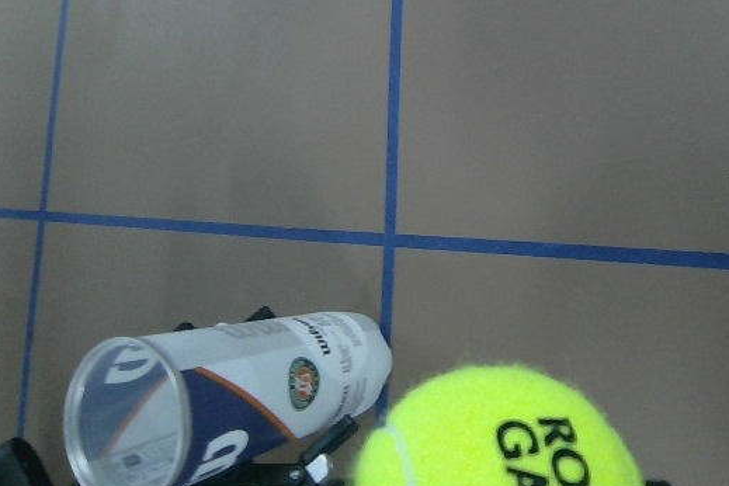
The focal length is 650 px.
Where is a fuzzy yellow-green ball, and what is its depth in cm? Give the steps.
Pixel: (479, 429)
Edge pixels: (377, 429), (613, 429)
Size in pixels = 613 - 377 = 236 px
Real size ~ 5.1 cm
Depth = focal length * real size / size in pixels = 650 * 5.1 / 236 = 14.0 cm
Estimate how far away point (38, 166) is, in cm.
69.1
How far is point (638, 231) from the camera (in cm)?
42.4
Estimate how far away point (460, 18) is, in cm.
49.8
